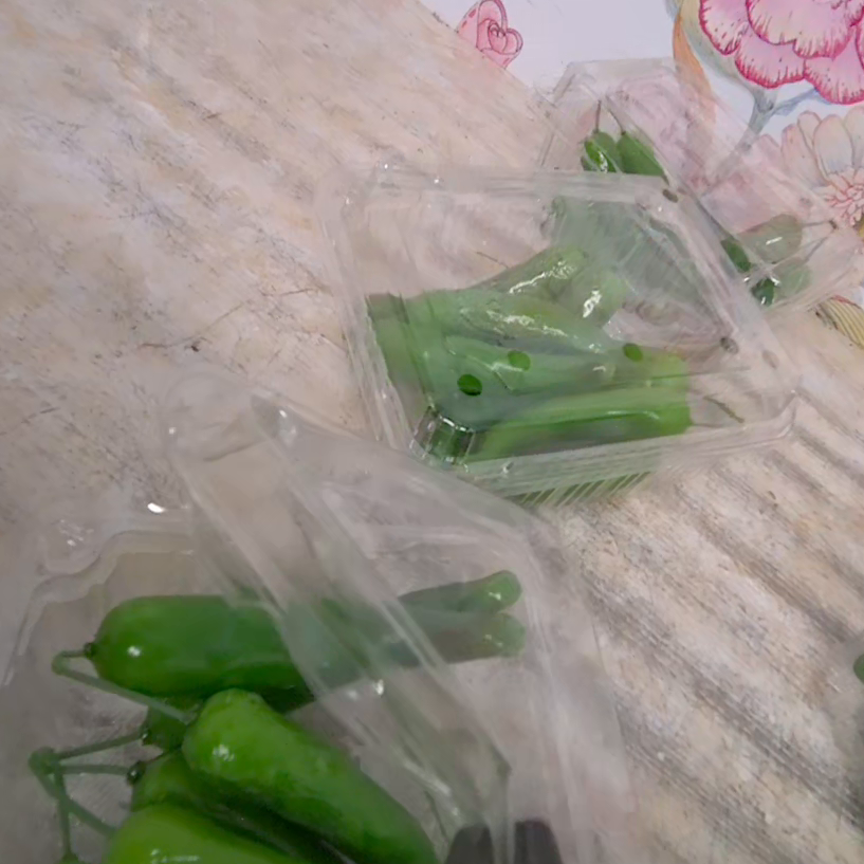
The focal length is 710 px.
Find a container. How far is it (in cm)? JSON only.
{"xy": [570, 360], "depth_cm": 28.4}
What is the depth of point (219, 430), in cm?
25.8
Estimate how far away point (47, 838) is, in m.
0.177
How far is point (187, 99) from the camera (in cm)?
35.5
